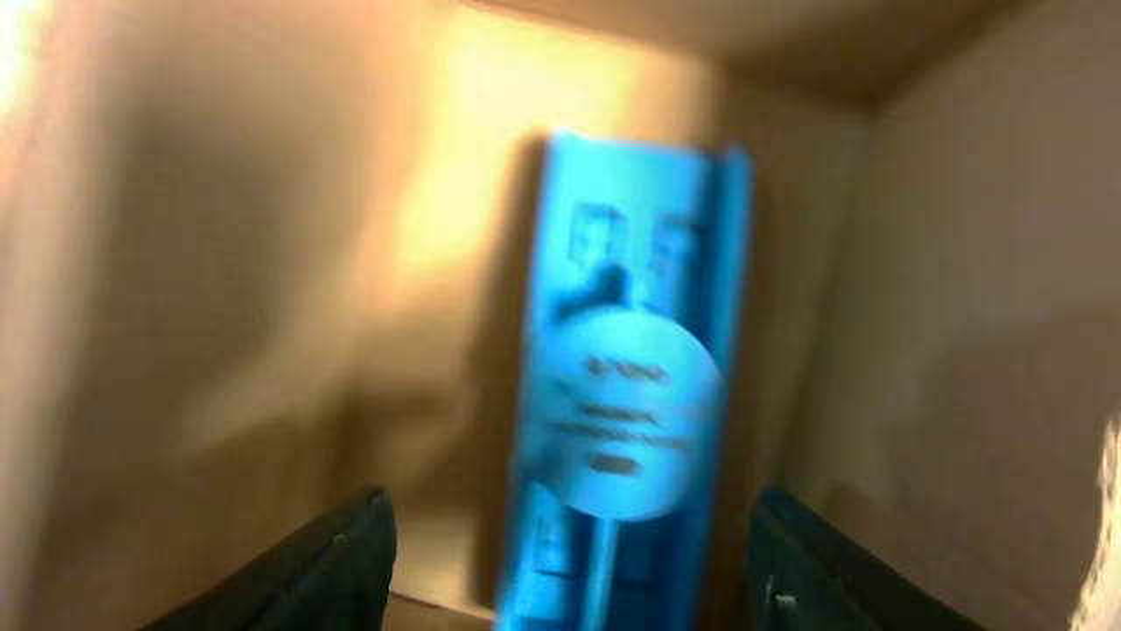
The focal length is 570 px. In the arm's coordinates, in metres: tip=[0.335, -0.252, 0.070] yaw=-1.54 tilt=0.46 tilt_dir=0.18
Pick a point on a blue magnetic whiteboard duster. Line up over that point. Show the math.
Blue magnetic whiteboard duster: pixel (643, 212)
Going straight down, the gripper lands at: (574, 451)
Gap right in the image ≈ 0.017 m
Gap up in the image ≈ 0.062 m
Image right, in the arm's axes = (cos(yaw), sin(yaw)) = (cos(-1.54), sin(-1.54)) = (0.031, -1.000)
Image up, in the arm's axes = (-sin(yaw), cos(yaw)) = (1.000, 0.031)
Move = gap right × image right + gap up × image up = 0.017 × (0.031, -1.000) + 0.062 × (1.000, 0.031) = (0.063, -0.015) m
New position = tip + move = (0.335, -0.252) + (0.063, -0.015) = (0.398, -0.267) m
Distance to move = √(0.063² + (-0.015)²) = 0.065 m
Lined up to begin with (within 0.02 m)? 0.065 ≥ 0.02, so no
